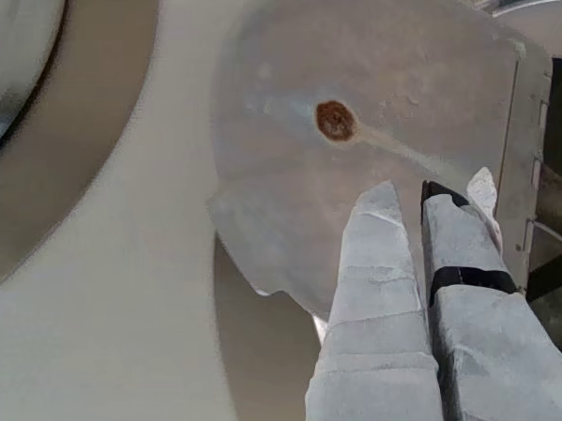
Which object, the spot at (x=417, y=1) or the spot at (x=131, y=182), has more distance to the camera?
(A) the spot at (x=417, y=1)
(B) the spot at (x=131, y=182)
(B)
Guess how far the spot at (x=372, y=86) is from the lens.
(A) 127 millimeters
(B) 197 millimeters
(B)
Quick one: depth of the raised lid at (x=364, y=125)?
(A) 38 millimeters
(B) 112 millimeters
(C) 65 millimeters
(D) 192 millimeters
(D)
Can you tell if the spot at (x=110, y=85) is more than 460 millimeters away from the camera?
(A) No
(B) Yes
(A)
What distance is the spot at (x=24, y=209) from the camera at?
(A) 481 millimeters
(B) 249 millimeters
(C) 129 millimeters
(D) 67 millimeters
(B)
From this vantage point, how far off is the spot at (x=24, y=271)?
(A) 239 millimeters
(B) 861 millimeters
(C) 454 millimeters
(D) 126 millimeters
(A)
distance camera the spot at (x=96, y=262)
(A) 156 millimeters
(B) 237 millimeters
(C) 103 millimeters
(B)
